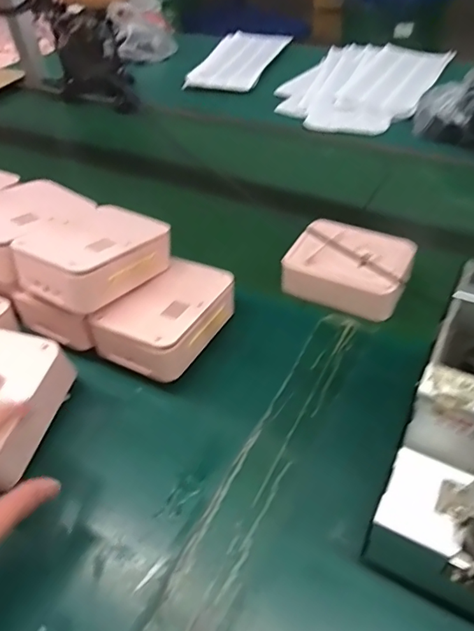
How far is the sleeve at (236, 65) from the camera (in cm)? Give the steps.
Edges: (182, 87), (291, 37)
Real span ≈ 26.8 cm
Span in the image = √((291 − 182)² + (87 − 37)²) = 120 px
Focal length ≈ 500 px
Distance = focal length × real span ÷ span in the image = 500 × 26.8 ÷ 120 = 111.7 cm
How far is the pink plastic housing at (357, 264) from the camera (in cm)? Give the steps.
Edges: (289, 249), (405, 286)
Real span ≈ 13.9 cm
Span in the image = √((405 − 289)² + (286 − 249)²) = 122 px
Distance = focal length × real span ÷ span in the image = 500 × 13.9 ÷ 122 = 57.0 cm
